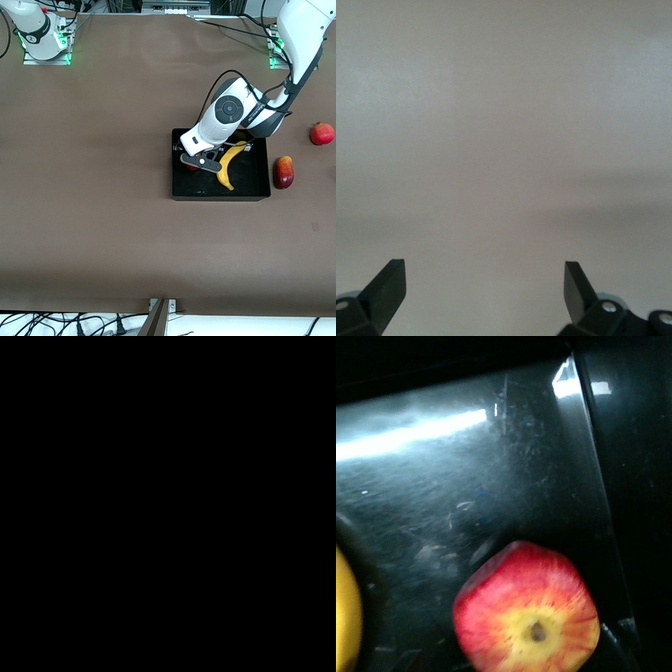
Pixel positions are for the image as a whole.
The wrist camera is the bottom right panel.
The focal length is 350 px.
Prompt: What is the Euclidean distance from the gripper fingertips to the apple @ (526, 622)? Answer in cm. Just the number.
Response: 2.6

